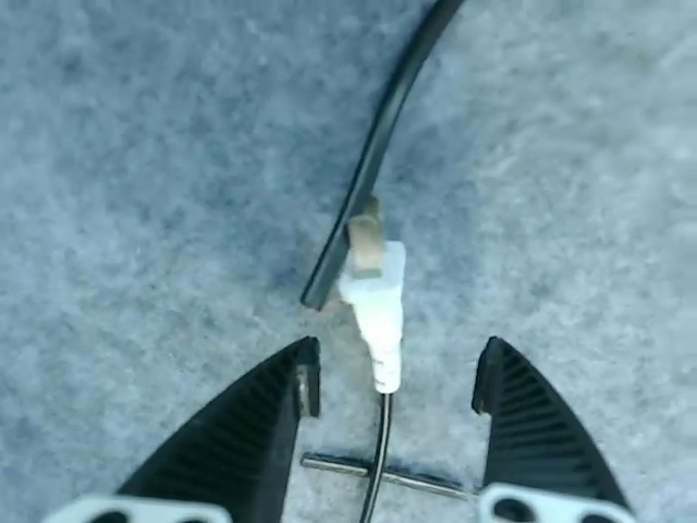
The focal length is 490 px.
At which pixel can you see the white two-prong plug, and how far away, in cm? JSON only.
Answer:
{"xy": [373, 288], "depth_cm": 11.6}

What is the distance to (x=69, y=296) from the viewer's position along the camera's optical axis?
0.131m

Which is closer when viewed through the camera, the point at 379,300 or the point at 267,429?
the point at 267,429

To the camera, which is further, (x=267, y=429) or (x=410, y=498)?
(x=410, y=498)

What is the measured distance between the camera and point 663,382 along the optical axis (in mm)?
149

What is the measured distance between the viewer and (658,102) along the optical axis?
122mm

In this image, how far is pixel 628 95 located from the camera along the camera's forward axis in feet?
0.397

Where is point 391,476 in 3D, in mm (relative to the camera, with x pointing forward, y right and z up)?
(155, 10, -67)

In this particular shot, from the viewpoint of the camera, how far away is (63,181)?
0.121m

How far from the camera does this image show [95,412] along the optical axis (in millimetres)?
142

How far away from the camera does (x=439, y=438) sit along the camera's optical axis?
0.498 feet

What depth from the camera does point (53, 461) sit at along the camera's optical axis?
0.481 feet

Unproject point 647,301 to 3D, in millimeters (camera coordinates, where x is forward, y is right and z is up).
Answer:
(139, 81, -11)

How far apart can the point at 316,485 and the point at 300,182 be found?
0.316 feet

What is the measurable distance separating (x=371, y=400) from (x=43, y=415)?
95 mm

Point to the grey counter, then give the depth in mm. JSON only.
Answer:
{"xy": [132, 163], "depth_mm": 121}

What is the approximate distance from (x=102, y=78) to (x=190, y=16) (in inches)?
0.99

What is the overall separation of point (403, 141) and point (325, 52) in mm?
27
